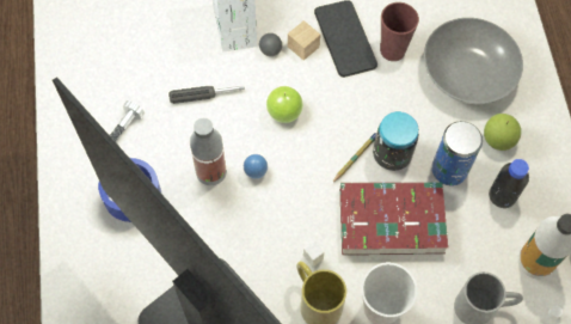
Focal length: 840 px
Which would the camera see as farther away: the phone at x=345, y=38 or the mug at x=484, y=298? It's the phone.
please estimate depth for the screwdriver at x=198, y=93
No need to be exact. Maybe 1.5 meters.
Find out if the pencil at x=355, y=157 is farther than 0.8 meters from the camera yes
